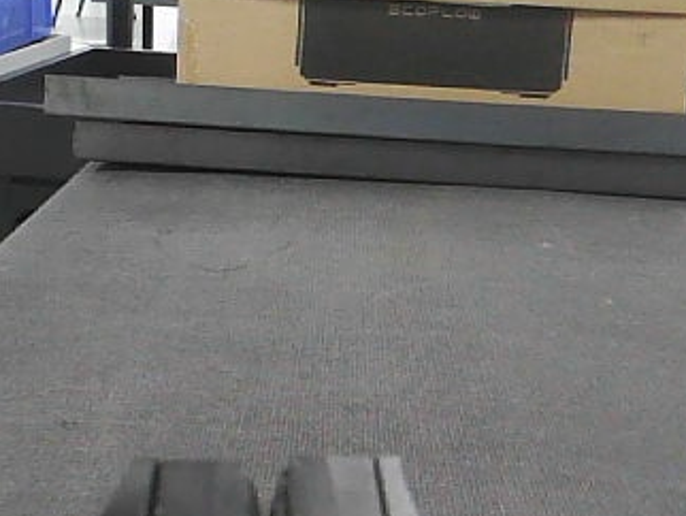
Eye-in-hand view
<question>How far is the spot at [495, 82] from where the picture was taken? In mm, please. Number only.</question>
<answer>954</answer>
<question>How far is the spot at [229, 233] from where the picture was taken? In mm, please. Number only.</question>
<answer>784</answer>
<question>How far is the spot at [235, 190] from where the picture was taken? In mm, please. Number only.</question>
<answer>905</answer>
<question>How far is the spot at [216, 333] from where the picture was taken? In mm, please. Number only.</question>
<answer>605</answer>
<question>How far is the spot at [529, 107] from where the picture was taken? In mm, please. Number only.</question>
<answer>930</answer>
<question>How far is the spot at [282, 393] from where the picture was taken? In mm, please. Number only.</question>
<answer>537</answer>
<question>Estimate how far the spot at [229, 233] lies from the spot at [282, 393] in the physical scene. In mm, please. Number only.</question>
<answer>268</answer>
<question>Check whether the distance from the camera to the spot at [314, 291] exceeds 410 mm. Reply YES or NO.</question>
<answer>YES.</answer>
